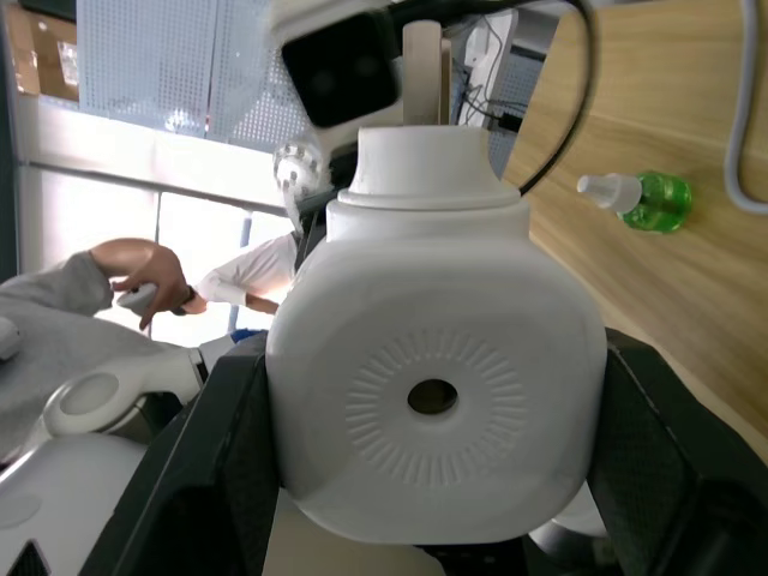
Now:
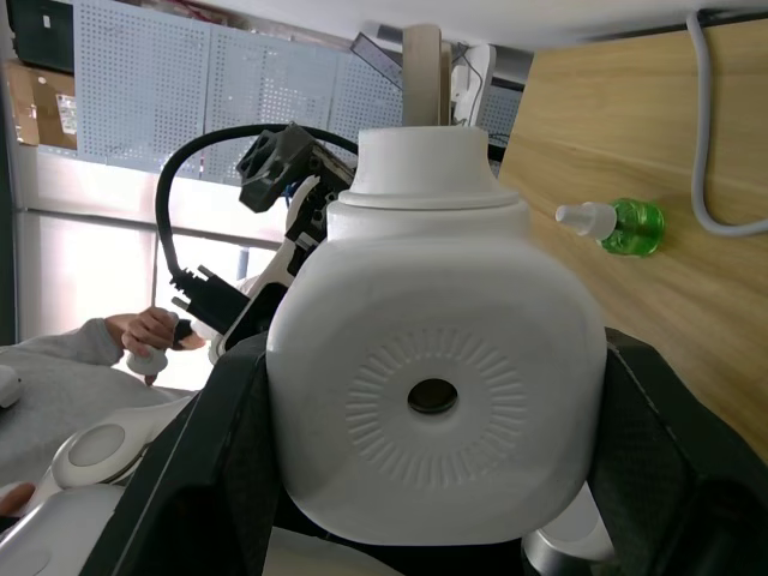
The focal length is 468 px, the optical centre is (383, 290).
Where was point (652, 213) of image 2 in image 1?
[679, 187]
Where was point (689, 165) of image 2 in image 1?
[723, 137]
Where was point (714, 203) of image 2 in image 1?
[748, 178]
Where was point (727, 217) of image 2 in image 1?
[761, 194]
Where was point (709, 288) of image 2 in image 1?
[735, 268]
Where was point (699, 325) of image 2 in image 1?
[720, 306]
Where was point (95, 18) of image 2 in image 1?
out of view
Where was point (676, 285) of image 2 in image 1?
[699, 263]
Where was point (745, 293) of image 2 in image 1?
out of view
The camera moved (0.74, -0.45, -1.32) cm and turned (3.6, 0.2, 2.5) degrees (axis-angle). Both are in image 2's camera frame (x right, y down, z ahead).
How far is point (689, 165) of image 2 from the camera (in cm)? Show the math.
In image 1: (723, 137)
Lens distortion: too large to triangulate
Estimated depth: about 37.9 cm
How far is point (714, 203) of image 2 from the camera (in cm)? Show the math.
In image 1: (748, 178)
Lens distortion: too large to triangulate
Estimated depth: about 34.9 cm
